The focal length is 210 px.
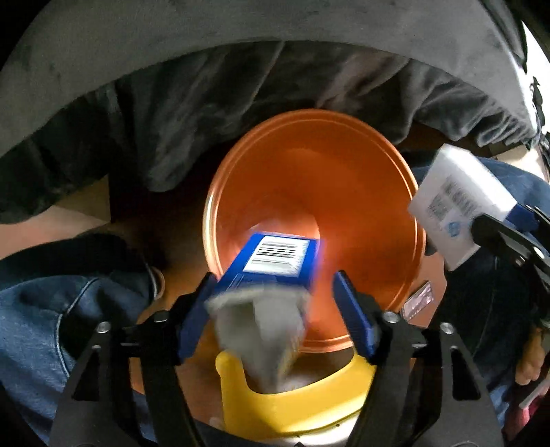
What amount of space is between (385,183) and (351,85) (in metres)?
0.135

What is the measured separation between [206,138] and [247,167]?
0.162 feet

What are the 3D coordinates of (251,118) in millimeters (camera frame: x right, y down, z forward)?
(-23, -96, 178)

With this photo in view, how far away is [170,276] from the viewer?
1.247 ft

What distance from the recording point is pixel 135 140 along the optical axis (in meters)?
0.123

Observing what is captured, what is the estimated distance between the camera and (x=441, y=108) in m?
0.209

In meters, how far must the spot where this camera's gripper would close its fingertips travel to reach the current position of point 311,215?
0.202

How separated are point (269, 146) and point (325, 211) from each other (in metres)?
0.142

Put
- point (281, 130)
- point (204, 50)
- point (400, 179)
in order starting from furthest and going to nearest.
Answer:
point (400, 179) → point (281, 130) → point (204, 50)

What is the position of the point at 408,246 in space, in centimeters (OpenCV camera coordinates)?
(15.9, 2.8, 22.0)

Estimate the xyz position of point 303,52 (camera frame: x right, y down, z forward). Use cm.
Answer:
(1.8, -11.6, 10.9)

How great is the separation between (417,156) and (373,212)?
0.182 metres

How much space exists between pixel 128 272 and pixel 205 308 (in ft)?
0.823

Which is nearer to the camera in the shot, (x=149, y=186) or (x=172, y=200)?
(x=149, y=186)

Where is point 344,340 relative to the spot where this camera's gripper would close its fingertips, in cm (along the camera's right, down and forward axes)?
(6.5, 7.7, 4.3)

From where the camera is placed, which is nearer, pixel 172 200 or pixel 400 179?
pixel 400 179

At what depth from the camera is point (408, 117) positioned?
0.173m

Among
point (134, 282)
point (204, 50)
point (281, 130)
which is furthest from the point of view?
point (134, 282)

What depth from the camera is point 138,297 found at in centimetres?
25.0

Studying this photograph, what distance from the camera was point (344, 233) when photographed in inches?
11.67

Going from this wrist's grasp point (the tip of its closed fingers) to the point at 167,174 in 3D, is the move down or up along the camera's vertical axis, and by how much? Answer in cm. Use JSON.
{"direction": "up", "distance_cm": 8.0}

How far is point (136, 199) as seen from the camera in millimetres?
381

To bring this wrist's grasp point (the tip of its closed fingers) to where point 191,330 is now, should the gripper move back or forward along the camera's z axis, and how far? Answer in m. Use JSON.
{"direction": "back", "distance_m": 0.056}

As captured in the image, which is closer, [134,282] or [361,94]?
[361,94]

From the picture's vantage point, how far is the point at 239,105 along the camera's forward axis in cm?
14.9

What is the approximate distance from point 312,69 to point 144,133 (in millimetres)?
134

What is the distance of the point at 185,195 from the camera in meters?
0.401
